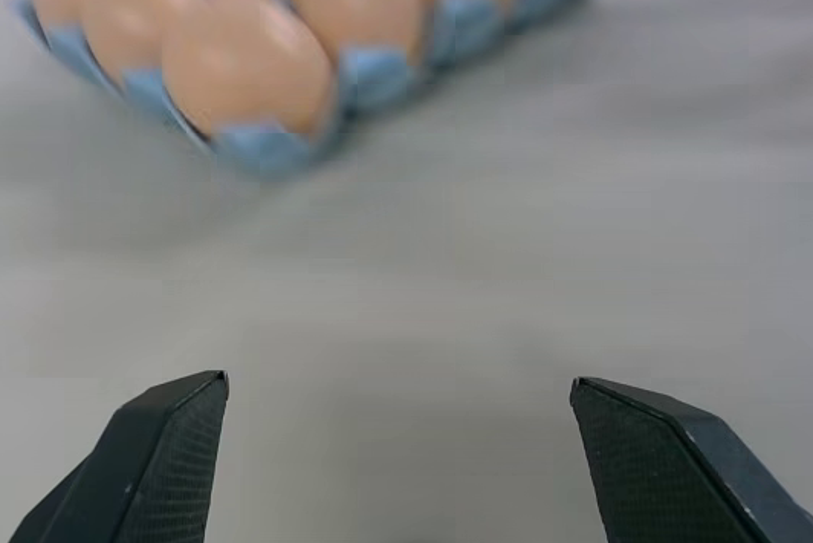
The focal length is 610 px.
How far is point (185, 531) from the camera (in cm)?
7.7
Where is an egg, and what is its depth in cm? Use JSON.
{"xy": [243, 63], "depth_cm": 18.4}
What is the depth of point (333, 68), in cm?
20.0
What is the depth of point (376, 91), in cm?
21.3
